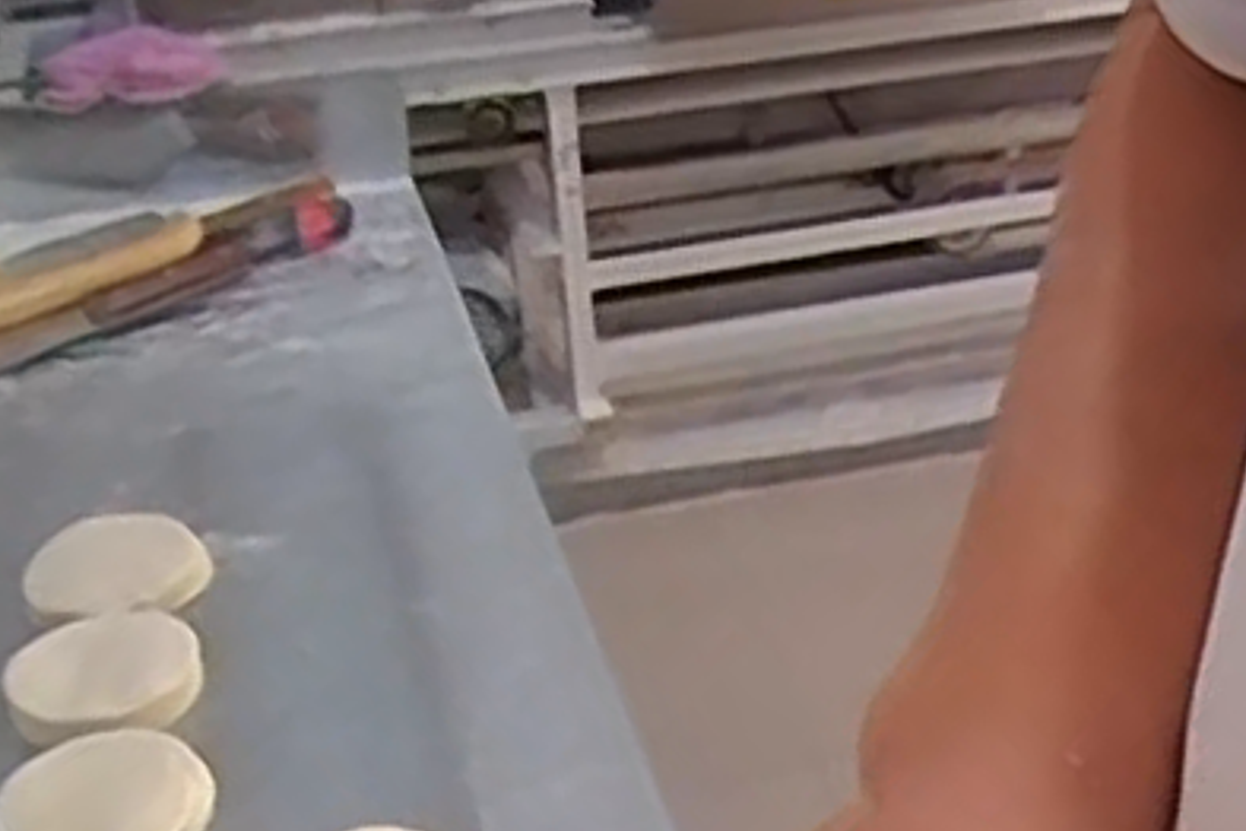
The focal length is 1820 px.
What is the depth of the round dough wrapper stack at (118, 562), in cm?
97.4
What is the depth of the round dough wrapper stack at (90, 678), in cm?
88.9
